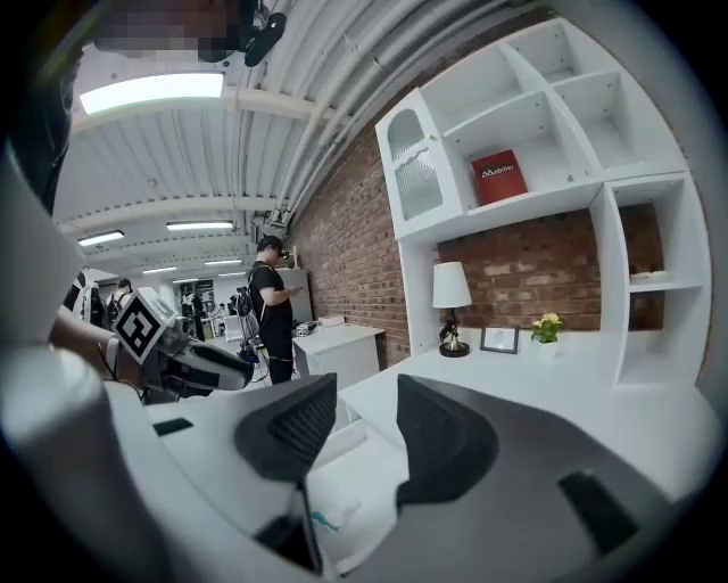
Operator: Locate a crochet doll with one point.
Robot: Not in view.
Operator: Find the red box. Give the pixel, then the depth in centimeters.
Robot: (497,175), 47.3 cm
